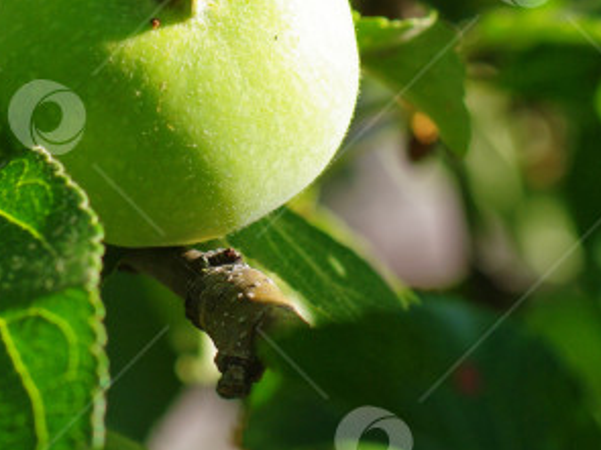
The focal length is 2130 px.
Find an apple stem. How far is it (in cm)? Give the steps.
Location: (221, 306)
Opposite edges: (164, 247), (263, 369)
Apparent span = sqrt((263 - 164)^2 + (369 - 247)^2) = 157 px
Real span ≈ 1.8 cm
Depth = focal length * real span / apparent span = 2130 * 1.8 / 157 = 24.4 cm
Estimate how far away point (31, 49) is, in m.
0.24
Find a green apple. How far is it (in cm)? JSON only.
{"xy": [172, 53], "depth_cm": 23.9}
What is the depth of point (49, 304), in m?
0.22
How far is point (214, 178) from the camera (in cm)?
24.1
